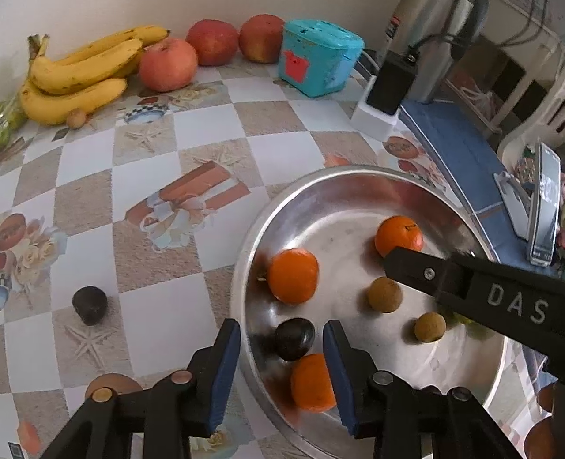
Which one is more distant from the lens: point (x=279, y=85) or point (x=161, y=396)?
[a] point (x=279, y=85)
[b] point (x=161, y=396)
Answer: a
Which one is more distant from the lens: point (x=237, y=227) or point (x=327, y=134)?
[a] point (x=327, y=134)
[b] point (x=237, y=227)
Answer: a
Which one is more distant from the lens: point (x=249, y=295) or point (x=492, y=238)?
[a] point (x=249, y=295)
[b] point (x=492, y=238)
Answer: b
